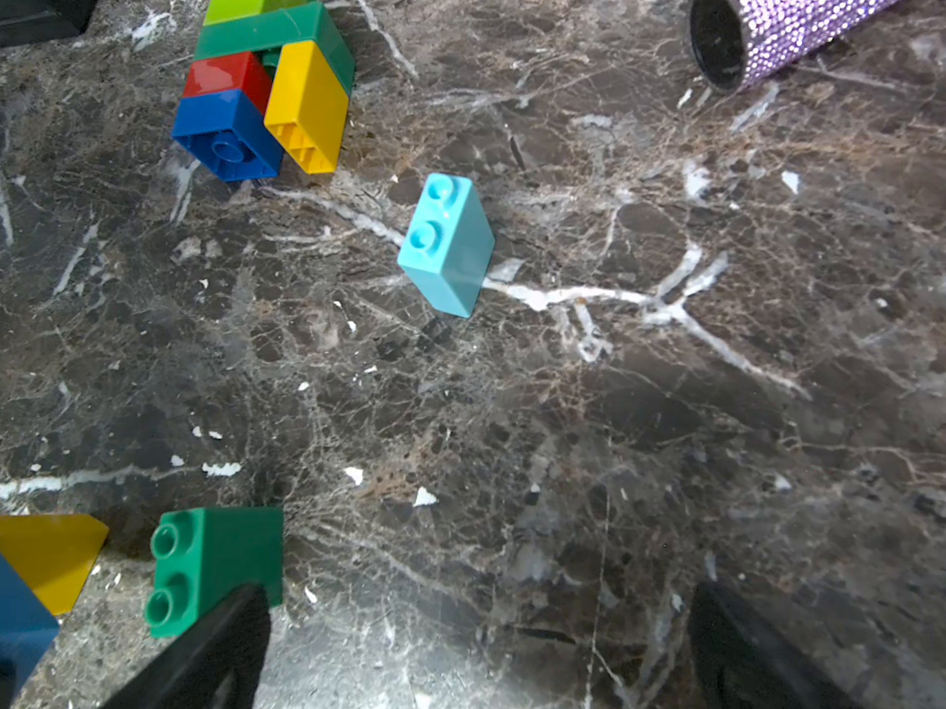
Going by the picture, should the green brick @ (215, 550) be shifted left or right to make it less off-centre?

right

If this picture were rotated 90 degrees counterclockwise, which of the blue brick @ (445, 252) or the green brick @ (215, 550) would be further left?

the blue brick

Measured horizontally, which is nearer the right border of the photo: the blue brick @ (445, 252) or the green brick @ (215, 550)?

the blue brick

